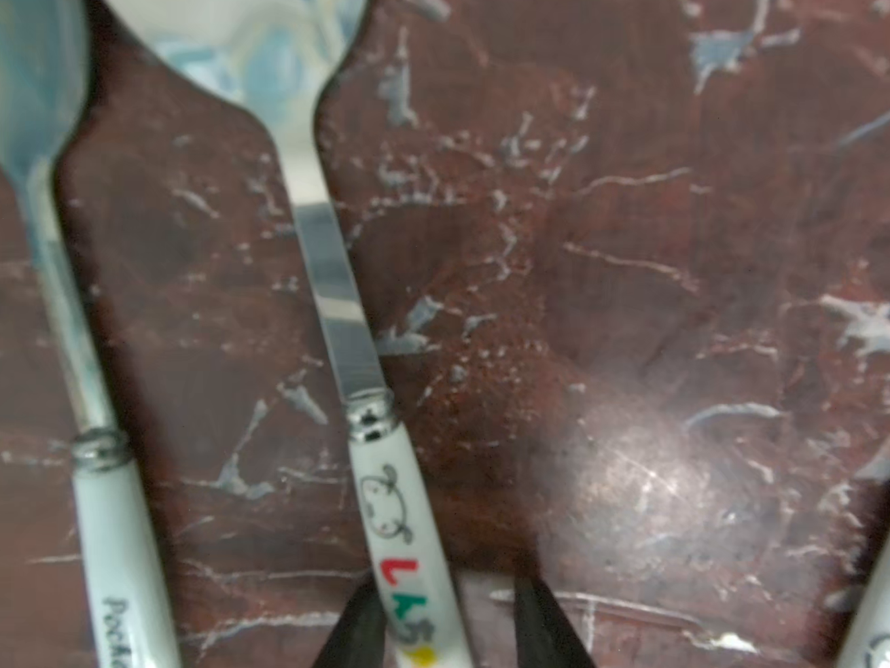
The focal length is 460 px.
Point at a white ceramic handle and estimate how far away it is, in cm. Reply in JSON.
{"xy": [433, 654], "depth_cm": 8.3}
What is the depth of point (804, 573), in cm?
9.2
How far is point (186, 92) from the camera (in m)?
0.07
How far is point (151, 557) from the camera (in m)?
0.09
